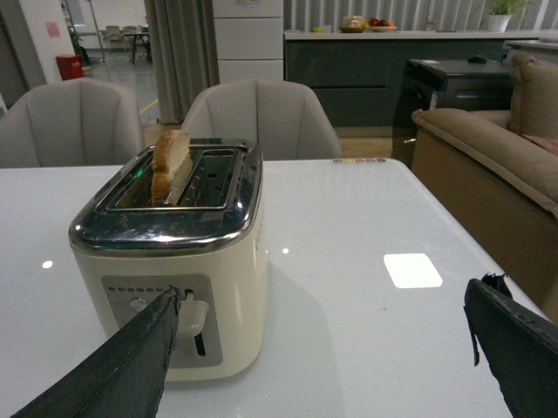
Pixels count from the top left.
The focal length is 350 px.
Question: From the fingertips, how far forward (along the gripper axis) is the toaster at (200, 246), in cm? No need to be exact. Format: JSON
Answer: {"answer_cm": 13}

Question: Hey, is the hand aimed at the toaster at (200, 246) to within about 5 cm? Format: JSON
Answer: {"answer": false}

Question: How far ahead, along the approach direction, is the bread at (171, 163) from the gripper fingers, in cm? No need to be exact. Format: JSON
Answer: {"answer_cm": 24}

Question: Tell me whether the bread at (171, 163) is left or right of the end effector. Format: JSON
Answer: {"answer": "left"}

